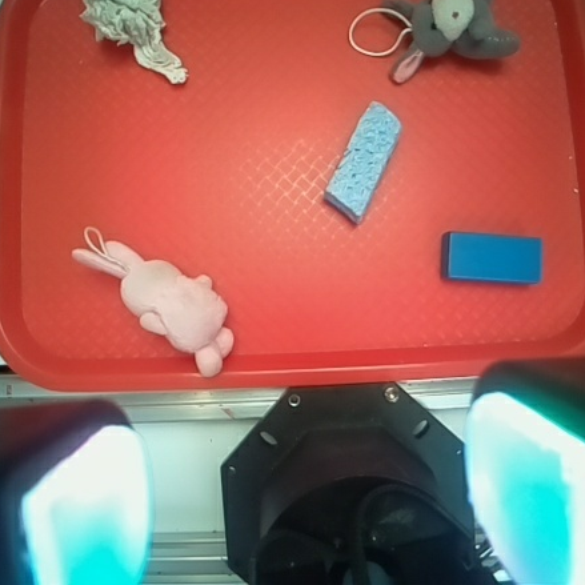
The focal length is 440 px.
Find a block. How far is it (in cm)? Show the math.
Position in the image: (351, 191)
Edge pixels: (341, 211), (390, 110)
Span in the image = sqrt((390 - 341)^2 + (211 - 110)^2) = 112 px
Physical span: about 6.8 cm
Distance from the camera = focal length * physical span / span in the image = 440 * 6.8 / 112 = 26.7 cm
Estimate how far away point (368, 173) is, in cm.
26.5
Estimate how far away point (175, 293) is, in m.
0.246
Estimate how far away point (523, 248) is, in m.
0.271
